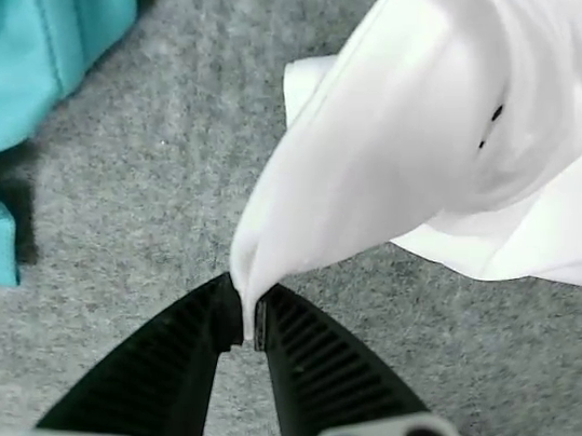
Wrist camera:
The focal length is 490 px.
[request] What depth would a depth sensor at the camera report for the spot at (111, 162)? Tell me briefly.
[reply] From where the picture was taken, the spot at (111, 162) is about 0.152 m away.
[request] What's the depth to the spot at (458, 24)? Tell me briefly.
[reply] The spot at (458, 24) appears at a camera distance of 0.122 m.
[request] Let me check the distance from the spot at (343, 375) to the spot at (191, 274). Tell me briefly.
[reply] distance from the spot at (343, 375) to the spot at (191, 274) is roughly 0.096 m
